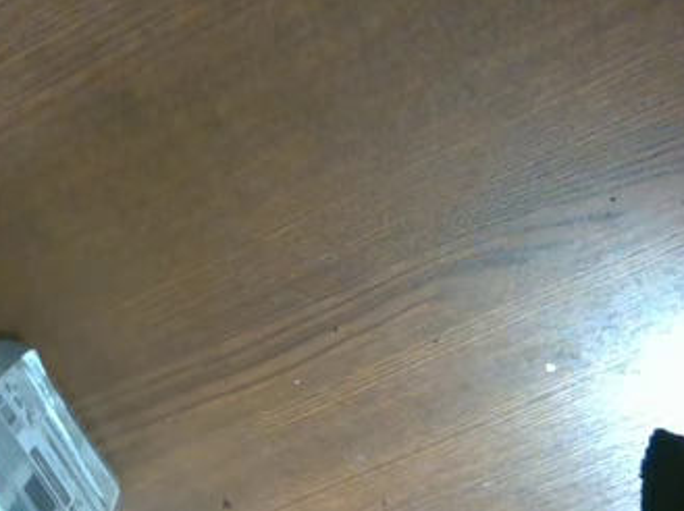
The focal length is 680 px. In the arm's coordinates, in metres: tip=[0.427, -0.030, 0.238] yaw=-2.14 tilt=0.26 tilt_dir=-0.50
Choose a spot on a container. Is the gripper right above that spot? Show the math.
Container: at (21, 462)
Going straight down, the gripper lands at: (280, 217)
Offset right in the picture ~ -0.108 m
Offset up in the picture ~ -0.094 m
Picture right, in the arm's axes = (cos(yaw), sin(yaw)) = (cos(-2.14), sin(-2.14)) = (-0.539, -0.842)
Picture up, in the arm's axes = (-sin(yaw), cos(yaw)) = (0.842, -0.539)
Move = offset right * picture right + offset up * picture up = -0.108 * (-0.539, -0.842) + (-0.094) * (0.842, -0.539) = (-0.021, 0.142) m
Goal = tip + move = (0.427, -0.030) + (-0.021, 0.142) = (0.406, 0.112) m
Length of the move = sqrt((-0.021)**2 + 0.142**2) = 0.144 m
Lined up (within 0.02 m)? 0.144 >= 0.02, so no
